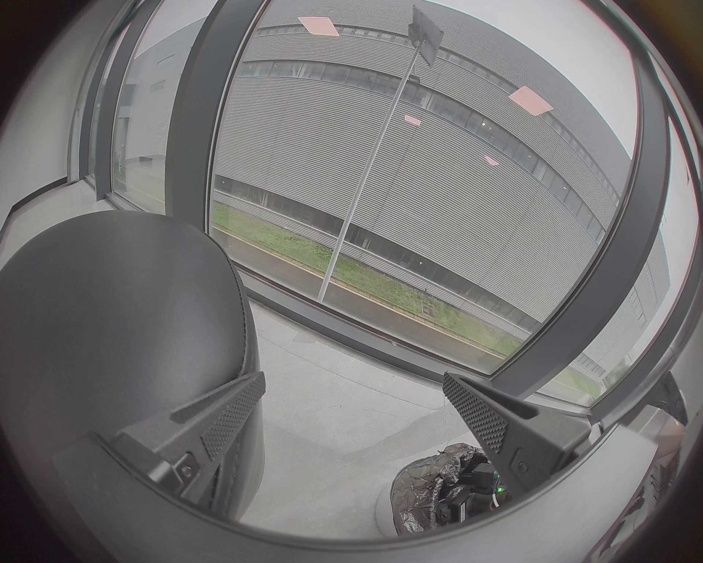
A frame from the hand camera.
Input: For this image, is point x=292, y=253 less than 1300 mm away from the camera?
Output: yep
Input: Please compute the straight-line distance between point x=457, y=282 and point x=260, y=183. (in millimetres)
Output: 672 mm
Input: What depth would a depth sensor at the camera report for point x=457, y=282? (in millimetres)
Output: 531 mm
Input: Is the gap between the camera and point x=287, y=446 smaller than 200 mm?
Output: nope
Input: From the camera's point of view, which is nearer: point x=301, y=306 or point x=260, y=183?
Output: point x=260, y=183
Input: Give an estimate of the distance between point x=292, y=253 and point x=287, y=446. (in millimetres)
Output: 547 mm
Input: Tell me the distance from the camera to point x=435, y=130. (in millimetres)
Output: 354 mm
Input: Depth to point x=340, y=305, please. (in millimetres)
Output: 667 mm
